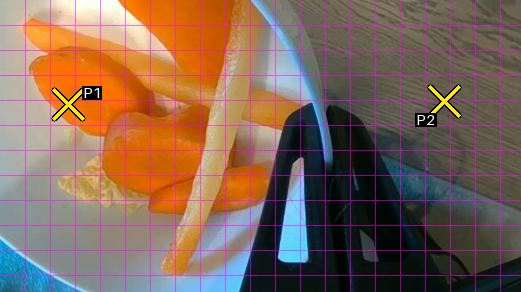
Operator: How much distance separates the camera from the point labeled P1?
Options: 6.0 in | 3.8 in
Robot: 6.0 in
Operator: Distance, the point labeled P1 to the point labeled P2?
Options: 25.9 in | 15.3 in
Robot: 25.9 in
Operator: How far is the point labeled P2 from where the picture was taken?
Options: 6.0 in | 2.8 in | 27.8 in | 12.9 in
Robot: 27.8 in
